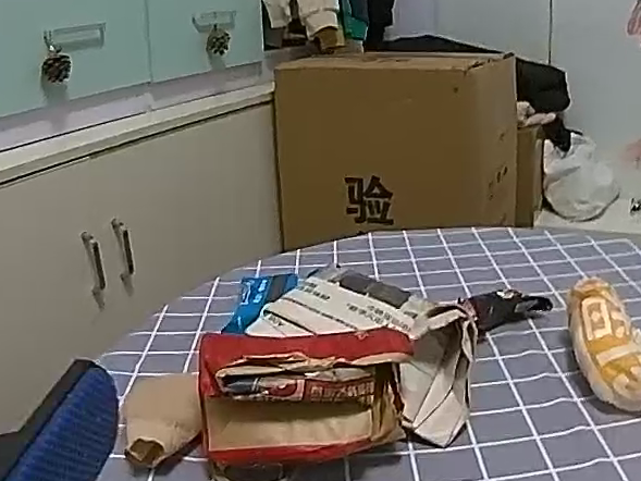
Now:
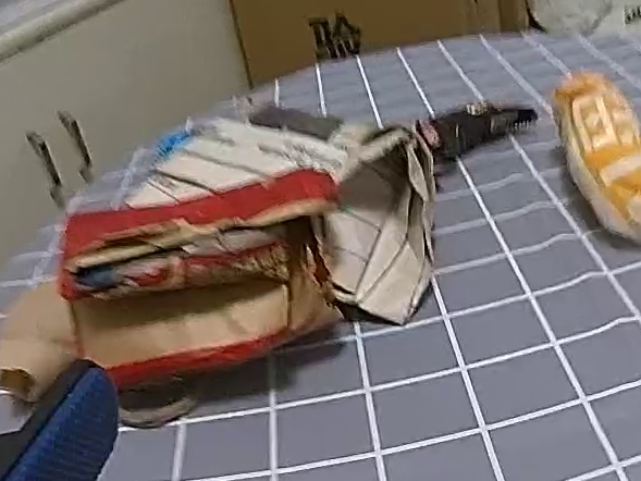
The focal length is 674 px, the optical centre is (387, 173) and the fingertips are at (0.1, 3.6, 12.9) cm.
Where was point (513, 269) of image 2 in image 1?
[525, 418]
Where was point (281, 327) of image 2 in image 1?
[365, 437]
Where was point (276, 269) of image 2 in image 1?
[367, 397]
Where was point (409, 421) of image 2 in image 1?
out of view
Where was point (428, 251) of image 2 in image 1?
[467, 399]
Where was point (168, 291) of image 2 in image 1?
[289, 401]
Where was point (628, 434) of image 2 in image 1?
out of view
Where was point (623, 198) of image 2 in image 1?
[611, 376]
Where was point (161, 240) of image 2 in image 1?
[288, 365]
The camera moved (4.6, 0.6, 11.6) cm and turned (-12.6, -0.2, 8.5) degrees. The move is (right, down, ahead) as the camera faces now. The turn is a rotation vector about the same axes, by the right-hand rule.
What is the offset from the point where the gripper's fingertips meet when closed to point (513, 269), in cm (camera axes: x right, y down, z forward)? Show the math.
Same point in image 1: (525, 418)
Lens distortion: too large to triangulate
Depth ~ 30.7 cm
Right of the camera = (x - centre x) * depth / focal length = (513 - 387) * 30.7 / 674 = 5.7 cm
Down from the camera = (y - centre y) * depth / focal length = (269 - 173) * 30.7 / 674 = 4.4 cm
Offset = (right, down, depth) - fingertips = (5.7, 4.4, 30.7) - (0.1, 3.6, 12.9) = (5.6, 0.8, 17.8) cm
Would the fingertips close on that exact spot? no
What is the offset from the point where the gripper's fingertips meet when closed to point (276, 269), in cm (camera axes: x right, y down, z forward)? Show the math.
Same point in image 1: (367, 397)
Lens distortion: small
Without the rotation = (367, 397) rotated by (12.6, 0.2, -8.5) degrees = (391, 242)
Parallax in x = 391 - 276 = 115 px
Pixels from centre = 391 - 387 = 4 px
Depth = (focal length * move right - pixels from centre * move ahead) / parallax = (674 * 4.6 - 4 * 11.6) / 115 = (3100.4 - 46.4) / 115 = 3054 / 115 = 26.6 cm
Right of the camera = (x - centre x) * depth / focal length = (276 - 387) * 26.6 / 674 = -4.4 cm
Down from the camera = (y - centre y) * depth / focal length = (269 - 173) * 26.6 / 674 = 3.8 cm
Offset = (right, down, depth) - fingertips = (-4.4, 3.8, 26.6) - (0.1, 3.6, 12.9) = (-4.5, 0.2, 13.7) cm
Would the fingertips close on that exact spot? no
